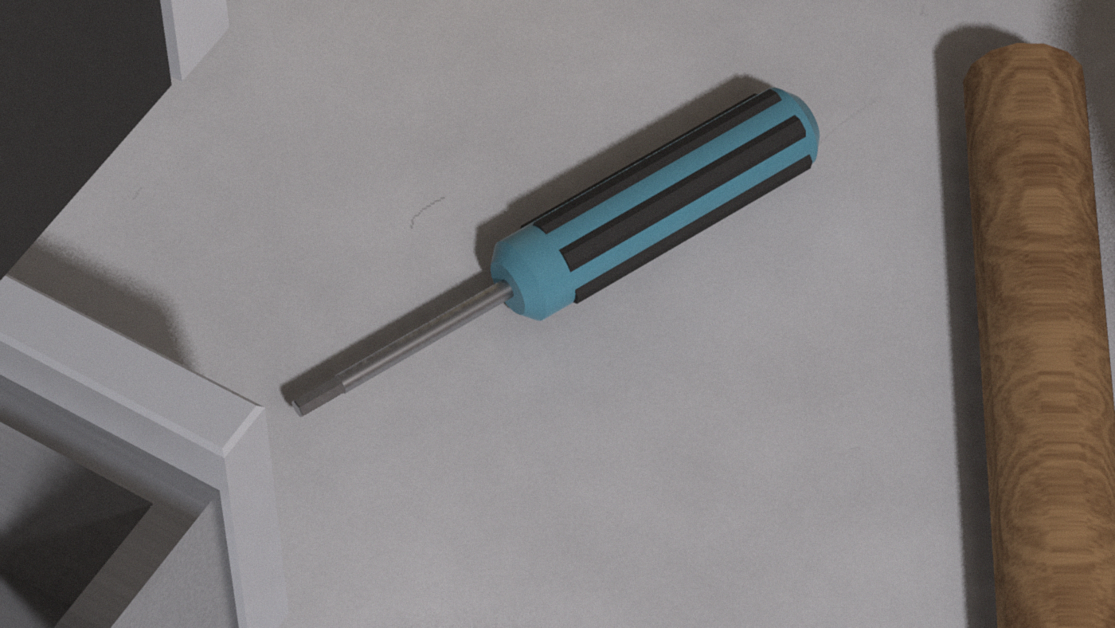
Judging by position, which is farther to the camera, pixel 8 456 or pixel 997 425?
pixel 997 425

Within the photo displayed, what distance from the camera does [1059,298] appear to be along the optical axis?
65.0cm

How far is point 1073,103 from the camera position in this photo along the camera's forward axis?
682 mm

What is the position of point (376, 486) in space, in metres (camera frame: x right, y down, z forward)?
(-0.035, 0.033, 0.655)

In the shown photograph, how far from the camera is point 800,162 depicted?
68.9cm

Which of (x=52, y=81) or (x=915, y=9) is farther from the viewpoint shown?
(x=915, y=9)

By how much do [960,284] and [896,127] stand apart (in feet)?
0.138

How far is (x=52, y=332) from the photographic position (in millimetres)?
579

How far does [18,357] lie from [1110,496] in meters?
0.202

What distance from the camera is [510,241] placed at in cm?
66.8

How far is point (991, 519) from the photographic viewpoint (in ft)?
2.081

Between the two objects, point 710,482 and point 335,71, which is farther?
point 335,71

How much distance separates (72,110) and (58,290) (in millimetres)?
218

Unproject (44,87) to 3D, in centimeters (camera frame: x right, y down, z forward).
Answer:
(-6.9, -3.0, 45.7)

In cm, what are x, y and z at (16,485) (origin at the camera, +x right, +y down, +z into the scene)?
(-9.5, 3.0, 59.9)

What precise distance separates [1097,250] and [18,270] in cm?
21.5

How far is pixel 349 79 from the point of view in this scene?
2.345ft

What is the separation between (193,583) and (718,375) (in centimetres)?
13.3

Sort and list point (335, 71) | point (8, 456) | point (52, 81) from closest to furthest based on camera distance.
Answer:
1. point (52, 81)
2. point (8, 456)
3. point (335, 71)

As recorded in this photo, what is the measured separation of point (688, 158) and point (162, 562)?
0.162 m

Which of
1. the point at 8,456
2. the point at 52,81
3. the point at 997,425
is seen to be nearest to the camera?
the point at 52,81

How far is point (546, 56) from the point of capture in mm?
719

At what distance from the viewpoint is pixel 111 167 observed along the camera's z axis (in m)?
0.701
